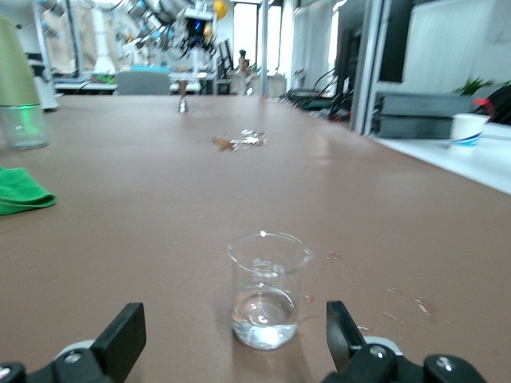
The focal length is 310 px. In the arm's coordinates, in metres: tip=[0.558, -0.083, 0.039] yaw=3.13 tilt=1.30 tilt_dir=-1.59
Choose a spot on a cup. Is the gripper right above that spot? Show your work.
Cup: at (270, 261)
Spot straight below the gripper: (236, 369)
Error right in the image ≈ 0.026 m
Error up in the image ≈ 0.112 m
Image right, in the arm's axes = (cos(yaw), sin(yaw)) = (cos(3.13), sin(3.13)) = (-1.000, 0.012)
Image up, in the arm's axes = (-sin(yaw), cos(yaw)) = (-0.012, -1.000)
Move = error right · image right + error up · image up = 0.026 · (-1.000, 0.012) + 0.112 · (-0.012, -1.000) = (-0.027, -0.112) m
New position = tip + move = (0.558, -0.083) + (-0.027, -0.112) = (0.531, -0.195) m
Distance to move = √((-0.027)² + (-0.112)²) = 0.115 m
Lined up (within 0.02 m)? 0.115 ≥ 0.02, so no
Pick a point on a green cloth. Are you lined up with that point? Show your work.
Green cloth: at (21, 195)
Spot straight below the gripper: (236, 369)
Error right in the image ≈ -0.276 m
Error up in the image ≈ 0.222 m
Image right, in the arm's axes = (cos(yaw), sin(yaw)) = (cos(3.13), sin(3.13)) = (-1.000, 0.012)
Image up, in the arm's axes = (-sin(yaw), cos(yaw)) = (-0.012, -1.000)
Move = error right · image right + error up · image up = -0.276 · (-1.000, 0.012) + 0.222 · (-0.012, -1.000) = (0.273, -0.225) m
New position = tip + move = (0.558, -0.083) + (0.273, -0.225) = (0.831, -0.308) m
Distance to move = √(0.273² + (-0.225)²) = 0.354 m
Lined up (within 0.02 m)? 0.354 ≥ 0.02, so no
